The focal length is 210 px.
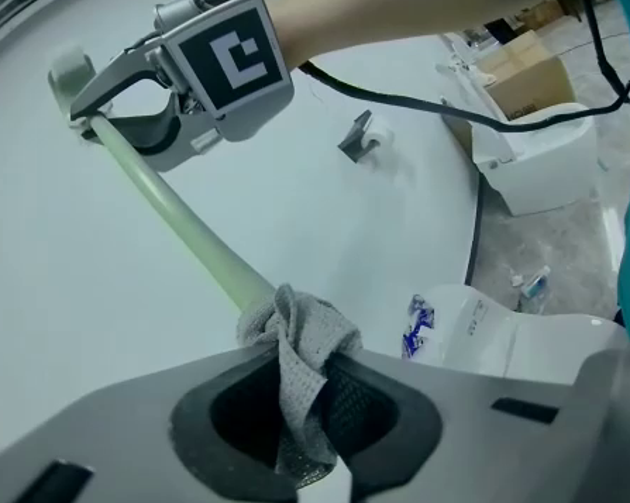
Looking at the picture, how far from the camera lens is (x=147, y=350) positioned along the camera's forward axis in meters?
0.412

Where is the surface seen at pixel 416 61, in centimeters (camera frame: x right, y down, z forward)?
(76.0, -133.6, 112.8)

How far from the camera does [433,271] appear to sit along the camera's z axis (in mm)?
940

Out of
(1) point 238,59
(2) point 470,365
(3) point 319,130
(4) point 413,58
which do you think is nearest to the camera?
(1) point 238,59

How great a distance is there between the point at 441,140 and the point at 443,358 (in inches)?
47.41

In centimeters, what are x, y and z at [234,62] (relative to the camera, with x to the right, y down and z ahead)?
(-4.1, -10.0, 8.3)

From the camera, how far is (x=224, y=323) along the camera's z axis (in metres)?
0.511

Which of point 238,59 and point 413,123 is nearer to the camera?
point 238,59

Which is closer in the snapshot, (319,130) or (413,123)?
(319,130)

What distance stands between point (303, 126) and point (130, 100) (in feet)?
1.830

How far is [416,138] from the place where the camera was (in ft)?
3.166

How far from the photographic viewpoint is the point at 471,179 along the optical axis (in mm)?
1248

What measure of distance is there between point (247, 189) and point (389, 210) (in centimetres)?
55.0

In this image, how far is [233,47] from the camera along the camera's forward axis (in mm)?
76

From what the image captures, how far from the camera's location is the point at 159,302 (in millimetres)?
438

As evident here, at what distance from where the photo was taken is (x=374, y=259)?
2.493 feet

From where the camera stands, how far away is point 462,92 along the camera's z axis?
70.6 cm

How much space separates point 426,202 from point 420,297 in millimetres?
530

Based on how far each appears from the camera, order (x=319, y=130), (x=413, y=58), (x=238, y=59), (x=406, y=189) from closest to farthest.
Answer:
(x=238, y=59), (x=319, y=130), (x=406, y=189), (x=413, y=58)

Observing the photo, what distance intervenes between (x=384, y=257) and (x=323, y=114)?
1.895ft

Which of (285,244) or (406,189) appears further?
(406,189)

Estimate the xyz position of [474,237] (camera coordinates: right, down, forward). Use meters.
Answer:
(1.021, -0.078, 1.209)

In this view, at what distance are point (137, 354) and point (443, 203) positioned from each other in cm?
136.8
